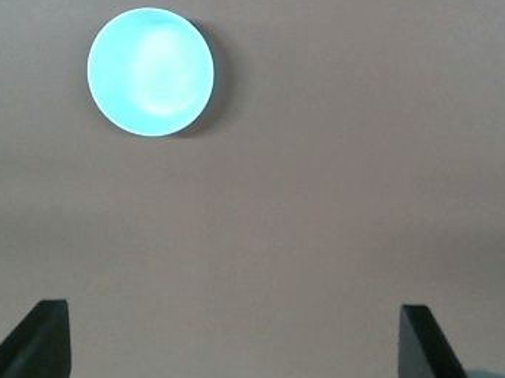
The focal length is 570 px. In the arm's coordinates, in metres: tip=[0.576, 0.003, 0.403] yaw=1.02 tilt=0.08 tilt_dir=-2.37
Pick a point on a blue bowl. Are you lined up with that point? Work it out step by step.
Blue bowl: at (151, 66)
Going straight down, the gripper lands at: (294, 132)
Gap right in the image ≈ -0.142 m
Gap up in the image ≈ 0.068 m
Image right, in the arm's axes = (cos(yaw), sin(yaw)) = (cos(1.02), sin(1.02)) = (0.523, 0.852)
Image up, in the arm's axes = (-sin(yaw), cos(yaw)) = (-0.852, 0.523)
Move = gap right × image right + gap up × image up = -0.142 × (0.523, 0.852) + 0.068 × (-0.852, 0.523) = (-0.132, -0.085) m
Goal = tip + move = (0.576, 0.003) + (-0.132, -0.085) = (0.444, -0.082) m
Distance to move = √((-0.132)² + (-0.085)²) = 0.157 m
Lined up (within 0.02 m)? 0.157 ≥ 0.02, so no
